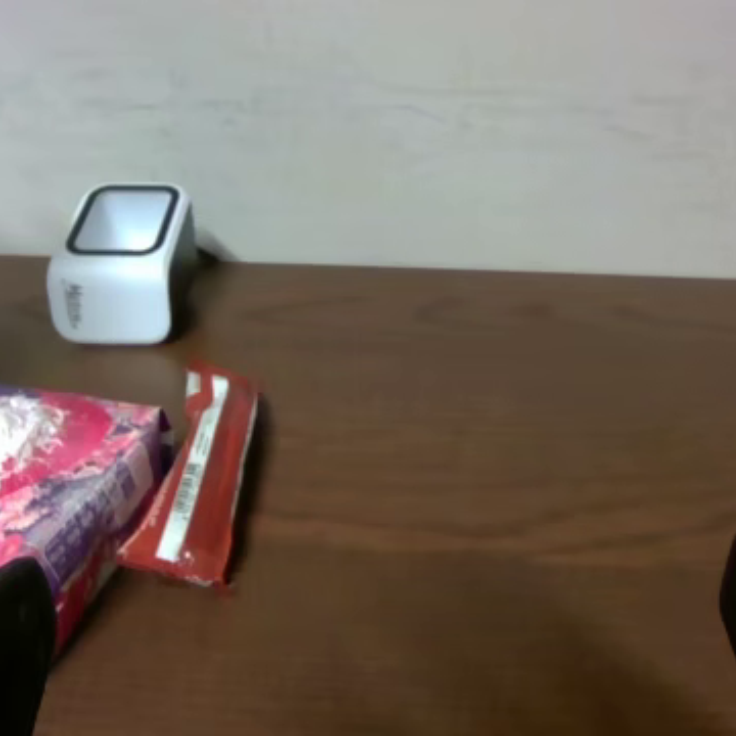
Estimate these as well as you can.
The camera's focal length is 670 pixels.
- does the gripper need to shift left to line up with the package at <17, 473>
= Yep
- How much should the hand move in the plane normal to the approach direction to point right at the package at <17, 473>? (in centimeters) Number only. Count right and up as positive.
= -15.2, -8.7
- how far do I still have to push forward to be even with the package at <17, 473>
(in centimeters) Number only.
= 16.4
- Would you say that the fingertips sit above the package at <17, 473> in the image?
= Nope
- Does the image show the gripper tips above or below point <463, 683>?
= Above
